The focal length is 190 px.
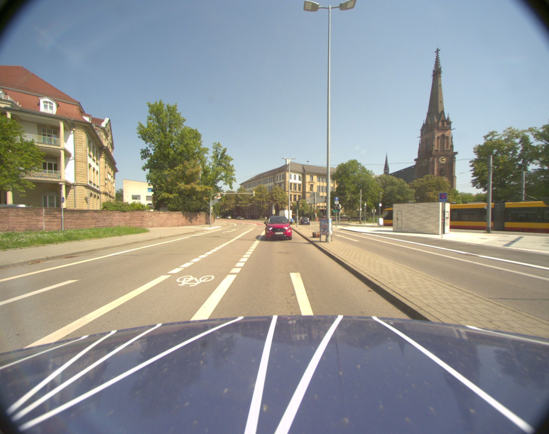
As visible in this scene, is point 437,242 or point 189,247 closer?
point 189,247

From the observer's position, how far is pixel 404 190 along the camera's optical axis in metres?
62.3

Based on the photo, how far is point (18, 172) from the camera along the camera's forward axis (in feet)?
63.4

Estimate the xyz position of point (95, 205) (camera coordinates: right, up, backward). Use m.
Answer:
(-32.68, 2.50, -35.05)

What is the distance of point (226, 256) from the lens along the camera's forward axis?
8477 mm

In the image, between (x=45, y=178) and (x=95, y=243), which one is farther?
(x=45, y=178)

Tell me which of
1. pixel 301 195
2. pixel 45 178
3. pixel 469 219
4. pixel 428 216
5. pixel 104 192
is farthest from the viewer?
pixel 301 195

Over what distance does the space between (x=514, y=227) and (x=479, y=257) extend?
2065 centimetres

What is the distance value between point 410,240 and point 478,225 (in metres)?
17.0

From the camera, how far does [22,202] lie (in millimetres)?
25666

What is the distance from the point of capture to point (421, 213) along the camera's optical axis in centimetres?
1734

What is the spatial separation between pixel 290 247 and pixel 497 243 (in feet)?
42.9

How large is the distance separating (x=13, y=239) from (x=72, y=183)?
23083 millimetres

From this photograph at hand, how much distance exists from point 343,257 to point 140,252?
31.7ft

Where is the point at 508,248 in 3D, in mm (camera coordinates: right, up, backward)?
(11780, -1489, -9769)

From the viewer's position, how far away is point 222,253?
9.12 metres

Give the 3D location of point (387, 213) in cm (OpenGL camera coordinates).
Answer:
(1799, 84, -3089)

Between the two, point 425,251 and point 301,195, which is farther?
point 301,195

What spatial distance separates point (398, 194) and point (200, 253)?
7100cm

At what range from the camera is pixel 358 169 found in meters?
62.4

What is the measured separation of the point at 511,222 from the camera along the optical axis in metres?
20.4

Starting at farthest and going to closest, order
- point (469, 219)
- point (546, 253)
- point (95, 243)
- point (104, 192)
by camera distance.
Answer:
1. point (104, 192)
2. point (469, 219)
3. point (95, 243)
4. point (546, 253)

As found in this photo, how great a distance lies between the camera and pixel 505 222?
20.8 metres
